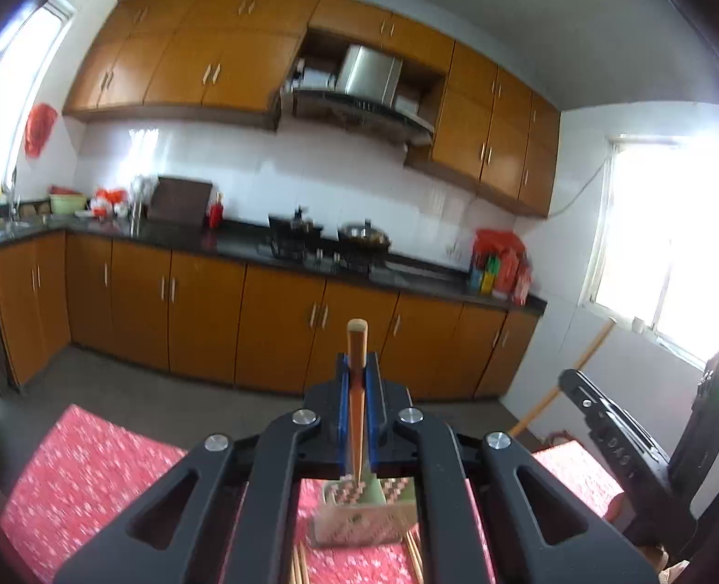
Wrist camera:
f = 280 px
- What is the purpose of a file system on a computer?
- A file system organises how data is stored on and retrieved from a storage device.
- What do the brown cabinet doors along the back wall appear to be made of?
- Wood
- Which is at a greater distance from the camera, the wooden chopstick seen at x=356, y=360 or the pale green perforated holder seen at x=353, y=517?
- It's the pale green perforated holder.
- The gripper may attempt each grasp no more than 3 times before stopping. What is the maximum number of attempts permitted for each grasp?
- 3 attempts
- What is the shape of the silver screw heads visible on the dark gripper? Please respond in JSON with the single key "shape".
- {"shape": "round"}
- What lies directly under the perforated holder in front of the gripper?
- A patterned pink-red cloth
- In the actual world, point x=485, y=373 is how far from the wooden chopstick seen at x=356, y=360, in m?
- 1.9 m
